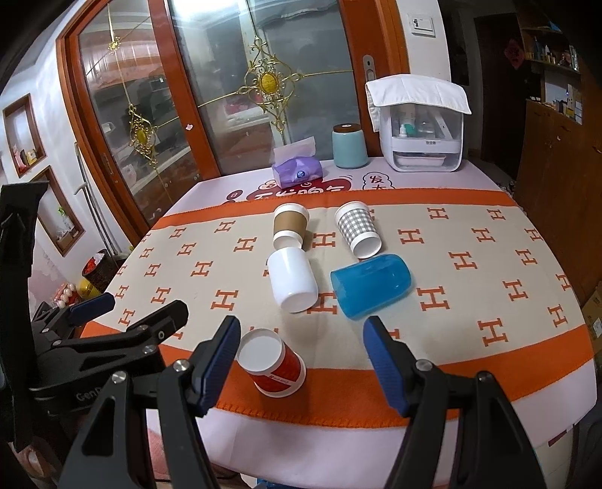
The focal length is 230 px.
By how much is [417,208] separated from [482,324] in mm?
306

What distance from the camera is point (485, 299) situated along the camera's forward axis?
27.6cm

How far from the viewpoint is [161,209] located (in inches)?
58.35

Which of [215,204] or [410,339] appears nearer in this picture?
[410,339]

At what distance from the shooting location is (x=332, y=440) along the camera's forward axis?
0.201 meters

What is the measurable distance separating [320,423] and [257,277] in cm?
27.2

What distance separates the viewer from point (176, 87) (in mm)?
606

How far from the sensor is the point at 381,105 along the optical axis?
1.533 feet

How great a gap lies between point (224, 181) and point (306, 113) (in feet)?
1.339

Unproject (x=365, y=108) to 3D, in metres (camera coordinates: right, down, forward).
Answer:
(0.217, -0.513, 0.641)

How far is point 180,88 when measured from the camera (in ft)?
2.007

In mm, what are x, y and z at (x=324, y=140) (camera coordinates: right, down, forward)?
(86, -443, 781)

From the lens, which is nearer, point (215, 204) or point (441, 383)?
point (441, 383)

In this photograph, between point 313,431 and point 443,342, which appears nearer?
point 313,431

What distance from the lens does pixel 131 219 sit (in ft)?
3.769

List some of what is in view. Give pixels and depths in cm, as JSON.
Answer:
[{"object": "red paper cup", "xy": [273, 363], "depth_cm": 21.2}, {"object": "brown paper cup", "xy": [290, 226], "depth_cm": 41.8}, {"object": "grey checked cup", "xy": [358, 230], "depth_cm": 37.1}, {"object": "blue translucent cup", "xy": [371, 284], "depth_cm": 28.9}, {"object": "white cup", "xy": [294, 278], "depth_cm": 32.4}]

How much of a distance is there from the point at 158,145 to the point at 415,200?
112.8cm

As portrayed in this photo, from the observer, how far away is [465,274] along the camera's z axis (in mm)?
320
